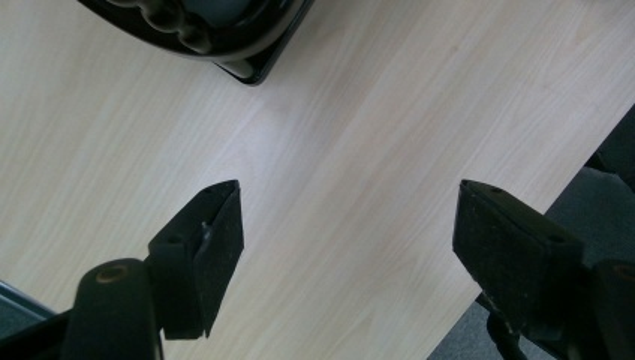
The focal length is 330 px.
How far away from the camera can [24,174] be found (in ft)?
0.954

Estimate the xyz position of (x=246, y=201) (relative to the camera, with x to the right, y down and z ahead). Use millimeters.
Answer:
(-63, 20, 292)

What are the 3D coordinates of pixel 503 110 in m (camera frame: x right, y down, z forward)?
(0.159, -0.059, 0.273)

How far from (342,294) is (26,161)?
31.1cm

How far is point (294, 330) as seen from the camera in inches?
12.23

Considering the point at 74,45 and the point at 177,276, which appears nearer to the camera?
the point at 177,276

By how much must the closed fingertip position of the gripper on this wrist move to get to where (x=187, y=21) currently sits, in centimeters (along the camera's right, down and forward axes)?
(-7.0, -7.9, 3.6)

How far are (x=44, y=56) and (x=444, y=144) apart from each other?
35.1 cm

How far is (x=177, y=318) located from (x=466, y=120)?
0.272m

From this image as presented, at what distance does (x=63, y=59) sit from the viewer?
275 millimetres

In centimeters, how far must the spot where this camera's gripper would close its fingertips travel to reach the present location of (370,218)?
18.6

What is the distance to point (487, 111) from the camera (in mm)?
274

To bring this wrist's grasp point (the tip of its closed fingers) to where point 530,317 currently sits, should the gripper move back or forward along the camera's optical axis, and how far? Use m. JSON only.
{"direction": "back", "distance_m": 0.044}

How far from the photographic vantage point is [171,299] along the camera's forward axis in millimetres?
68

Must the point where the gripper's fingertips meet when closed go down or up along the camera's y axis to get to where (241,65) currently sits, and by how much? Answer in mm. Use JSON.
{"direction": "up", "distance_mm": 89}

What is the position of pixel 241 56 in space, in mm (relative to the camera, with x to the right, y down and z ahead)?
(-42, -70, 184)

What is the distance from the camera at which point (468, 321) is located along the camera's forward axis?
985 millimetres

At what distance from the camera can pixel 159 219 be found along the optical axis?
296 millimetres

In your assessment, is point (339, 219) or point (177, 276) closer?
point (177, 276)

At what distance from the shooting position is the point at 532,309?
0.222 feet

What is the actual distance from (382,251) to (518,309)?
228 millimetres

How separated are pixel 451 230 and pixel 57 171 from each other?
0.359 meters

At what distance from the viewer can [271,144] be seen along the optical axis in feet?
0.932

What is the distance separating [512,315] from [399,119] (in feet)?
0.731

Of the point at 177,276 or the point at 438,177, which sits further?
the point at 438,177
